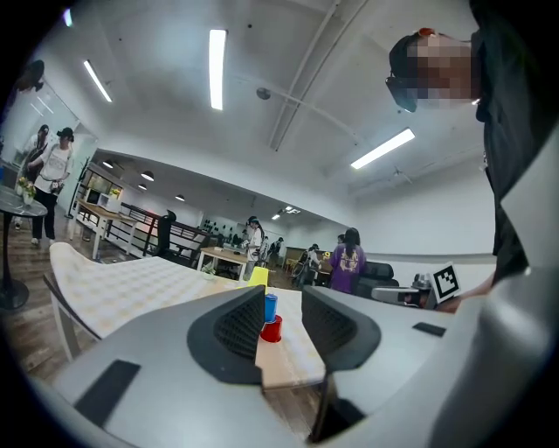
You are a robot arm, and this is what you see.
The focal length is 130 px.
The range from the camera to the blue cup at [269, 305] is 0.36 metres.
The distance from the camera to the spot at [178, 184] is 4.75 metres.
Of the red cup at [272, 329] and the spot at [338, 216], the more distant from the viewpoint is the spot at [338, 216].
